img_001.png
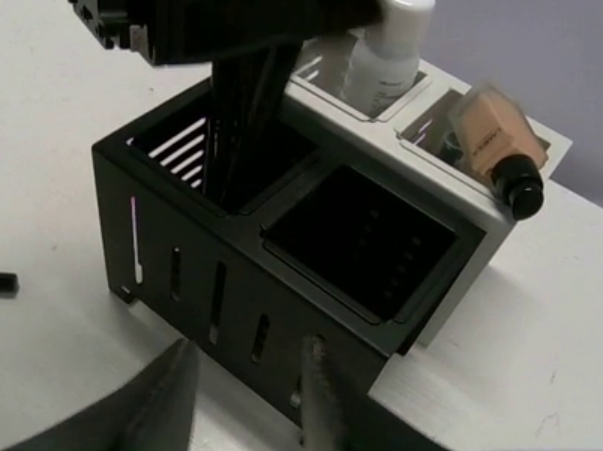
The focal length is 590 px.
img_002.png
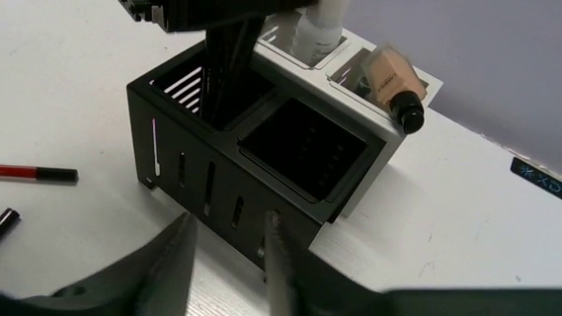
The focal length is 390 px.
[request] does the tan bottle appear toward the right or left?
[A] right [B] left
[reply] [A]
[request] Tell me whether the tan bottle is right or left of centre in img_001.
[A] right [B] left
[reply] [A]
